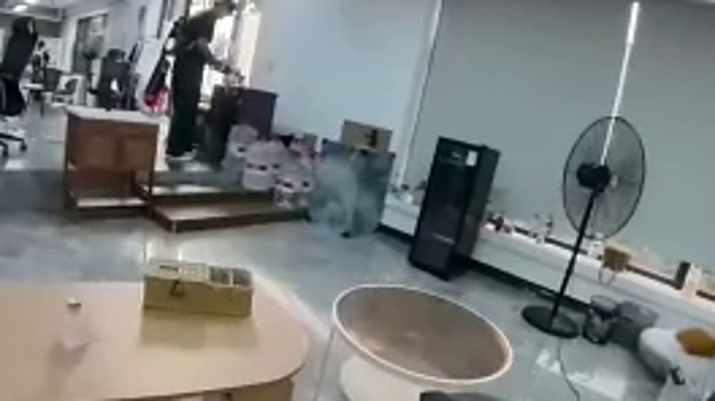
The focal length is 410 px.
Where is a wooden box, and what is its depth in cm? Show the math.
Position in the image: (199, 285)
Endpoints: (143, 286), (254, 294)
Size in pixels = √((254 − 143)² + (294 − 286)²) = 111 px
True size ≈ 32.8 cm
Distance = focal length × true size ÷ size in pixels = 410 × 32.8 ÷ 111 = 121.2 cm
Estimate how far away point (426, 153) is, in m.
4.120
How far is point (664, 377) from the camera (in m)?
2.038
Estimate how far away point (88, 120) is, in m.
2.634
